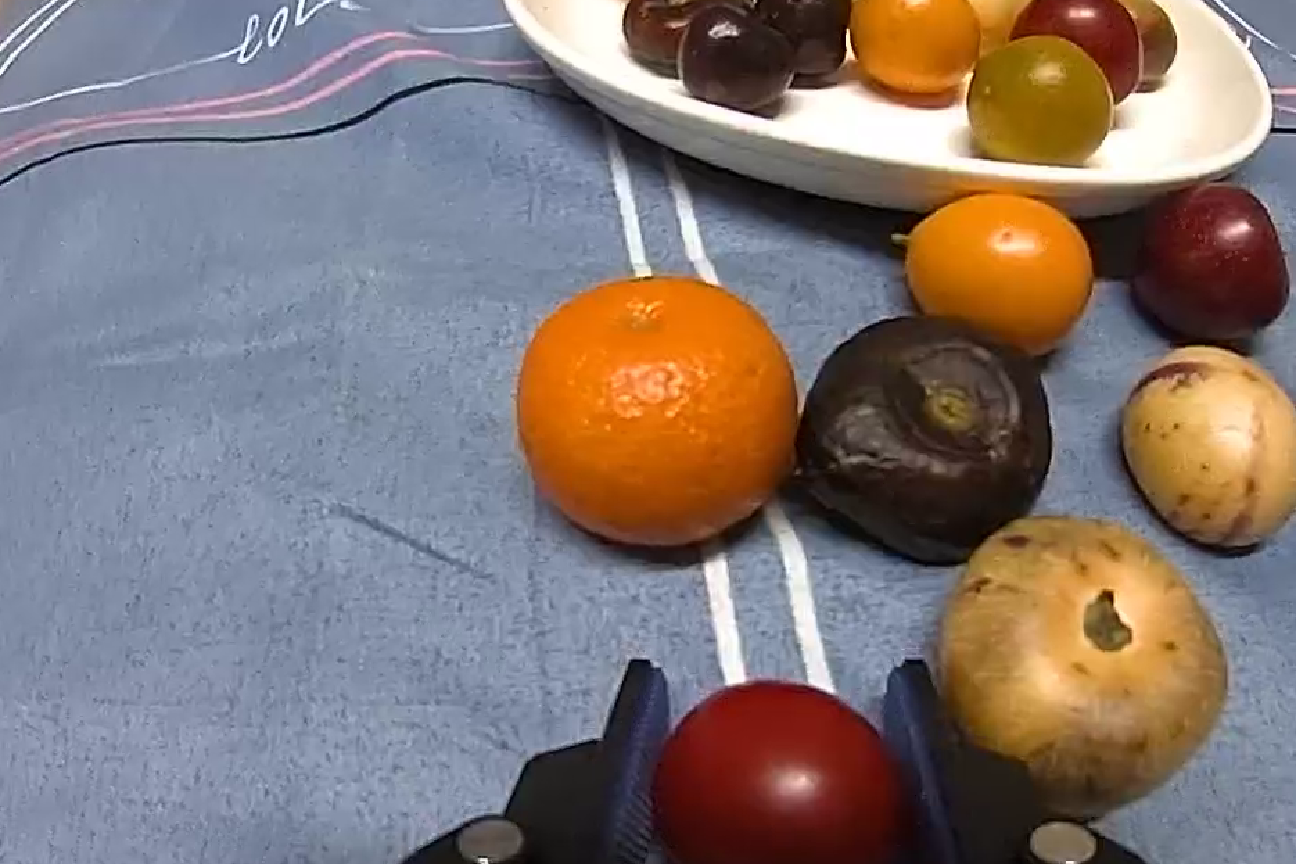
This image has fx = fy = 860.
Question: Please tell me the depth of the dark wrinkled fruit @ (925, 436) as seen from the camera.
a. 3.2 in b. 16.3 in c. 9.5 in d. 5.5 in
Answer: d. 5.5 in

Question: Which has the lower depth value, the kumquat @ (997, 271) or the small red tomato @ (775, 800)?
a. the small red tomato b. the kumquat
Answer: a. the small red tomato

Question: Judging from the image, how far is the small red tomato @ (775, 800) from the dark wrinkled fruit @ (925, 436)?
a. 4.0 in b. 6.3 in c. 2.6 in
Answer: c. 2.6 in

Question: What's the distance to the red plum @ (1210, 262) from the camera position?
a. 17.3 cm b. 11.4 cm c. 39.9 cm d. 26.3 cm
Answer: a. 17.3 cm

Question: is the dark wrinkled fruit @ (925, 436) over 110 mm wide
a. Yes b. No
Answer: b. No

